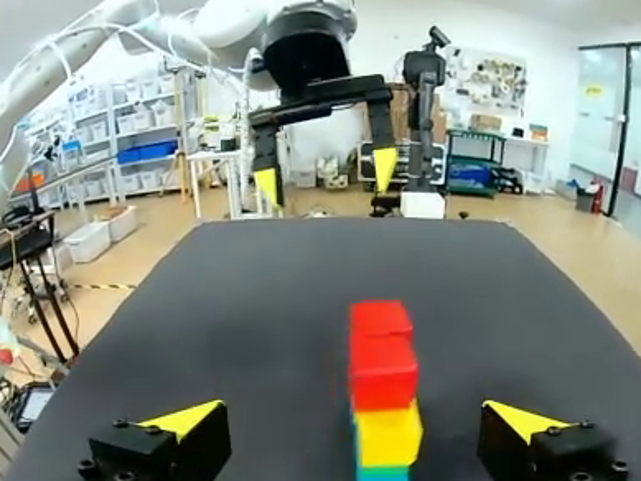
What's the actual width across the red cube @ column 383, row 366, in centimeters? 3.2
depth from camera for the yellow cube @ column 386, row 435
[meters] 0.168
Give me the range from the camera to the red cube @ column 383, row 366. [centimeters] 16.4
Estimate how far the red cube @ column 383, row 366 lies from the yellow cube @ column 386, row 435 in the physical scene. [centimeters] 3.9
